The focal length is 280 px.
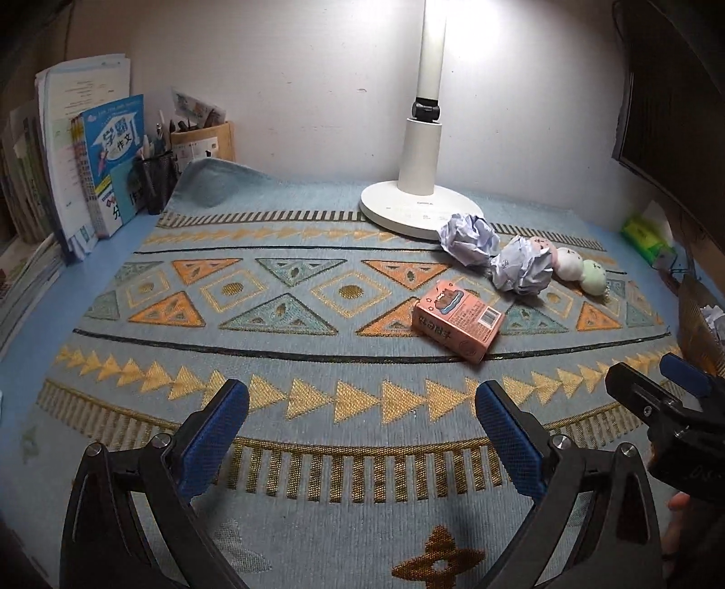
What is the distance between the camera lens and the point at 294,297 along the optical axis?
212 mm

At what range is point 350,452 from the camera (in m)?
0.128

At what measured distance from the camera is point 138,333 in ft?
0.566

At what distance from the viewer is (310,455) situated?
4.94 inches

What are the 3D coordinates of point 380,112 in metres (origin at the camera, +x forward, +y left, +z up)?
(0.332, -0.030, 0.273)

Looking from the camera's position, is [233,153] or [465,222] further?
[233,153]

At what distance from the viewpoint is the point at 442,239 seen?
246mm

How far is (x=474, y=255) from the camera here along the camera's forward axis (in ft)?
0.779

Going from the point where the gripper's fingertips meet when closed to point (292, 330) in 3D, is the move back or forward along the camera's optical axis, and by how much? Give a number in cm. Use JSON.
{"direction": "forward", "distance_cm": 5.7}

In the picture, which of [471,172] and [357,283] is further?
[471,172]

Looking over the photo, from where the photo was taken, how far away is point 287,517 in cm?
10.0

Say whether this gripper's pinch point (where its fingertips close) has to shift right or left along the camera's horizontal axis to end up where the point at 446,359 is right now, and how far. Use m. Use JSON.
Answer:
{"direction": "right", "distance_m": 0.057}

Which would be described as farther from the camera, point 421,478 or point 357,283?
point 357,283

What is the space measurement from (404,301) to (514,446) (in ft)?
0.499

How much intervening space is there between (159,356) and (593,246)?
0.575 metres

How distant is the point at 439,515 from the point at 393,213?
0.919 ft

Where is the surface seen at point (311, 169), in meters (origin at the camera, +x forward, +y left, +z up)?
(0.389, 0.074, 0.204)

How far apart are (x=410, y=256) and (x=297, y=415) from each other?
0.180m

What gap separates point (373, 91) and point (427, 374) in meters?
0.373

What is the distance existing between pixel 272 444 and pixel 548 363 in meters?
0.196

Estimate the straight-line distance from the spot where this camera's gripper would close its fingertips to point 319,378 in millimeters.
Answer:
41

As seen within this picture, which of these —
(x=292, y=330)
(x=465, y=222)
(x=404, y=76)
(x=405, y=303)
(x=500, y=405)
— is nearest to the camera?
(x=500, y=405)

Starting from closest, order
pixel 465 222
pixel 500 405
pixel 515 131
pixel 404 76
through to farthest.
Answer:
pixel 500 405, pixel 465 222, pixel 404 76, pixel 515 131

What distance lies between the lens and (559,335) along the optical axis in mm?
192

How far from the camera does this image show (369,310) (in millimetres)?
206

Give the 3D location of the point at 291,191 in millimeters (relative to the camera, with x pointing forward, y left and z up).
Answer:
(376, 100, 161)

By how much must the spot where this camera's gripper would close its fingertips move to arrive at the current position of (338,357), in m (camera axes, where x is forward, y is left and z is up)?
(0.043, 0.013, 0.000)
